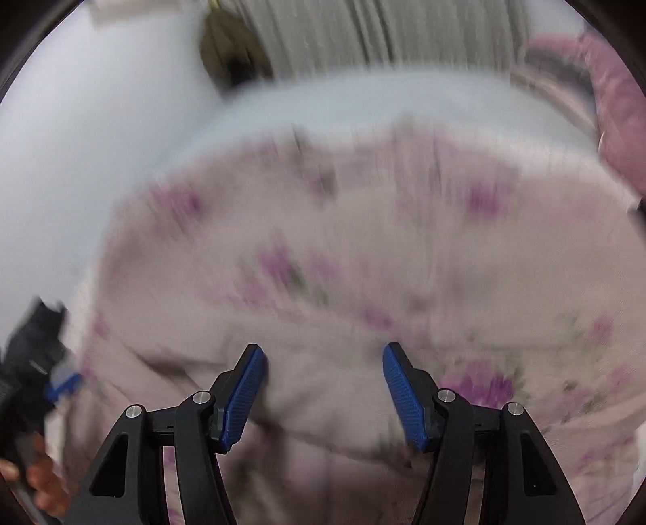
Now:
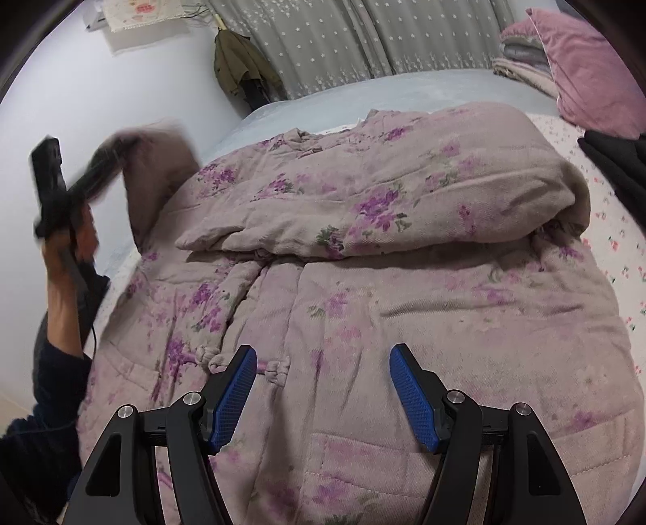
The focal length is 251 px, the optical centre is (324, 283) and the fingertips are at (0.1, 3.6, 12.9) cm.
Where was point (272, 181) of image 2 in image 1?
[264, 248]
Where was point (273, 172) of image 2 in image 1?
[263, 221]
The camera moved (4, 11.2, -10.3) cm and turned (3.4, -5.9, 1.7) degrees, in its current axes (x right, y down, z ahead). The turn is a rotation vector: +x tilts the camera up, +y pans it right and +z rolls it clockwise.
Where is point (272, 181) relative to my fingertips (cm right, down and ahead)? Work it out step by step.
Match in image 1: (264, 248)
Lens distortion: too large to triangulate
Estimated depth ≈ 26.8 cm
Right of the camera ≈ -6.0 cm
Down from the camera ≈ -11.9 cm
Offset = (right, down, depth) − fingertips = (-6.0, -11.9, 26.8) − (0.1, 3.6, 12.9) = (-6.1, -15.5, 13.9) cm
Between the fingers? no
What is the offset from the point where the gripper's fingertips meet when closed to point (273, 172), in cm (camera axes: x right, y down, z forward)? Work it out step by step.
Match in image 1: (263, 221)
Lens distortion: too large to triangulate
Estimated depth ≈ 29.3 cm
Right of the camera ≈ -6.5 cm
Down from the camera ≈ -14.3 cm
Offset = (right, down, depth) − fingertips = (-6.5, -14.3, 29.3) − (0.1, 3.6, 12.9) = (-6.6, -17.9, 16.4) cm
Between the fingers? no
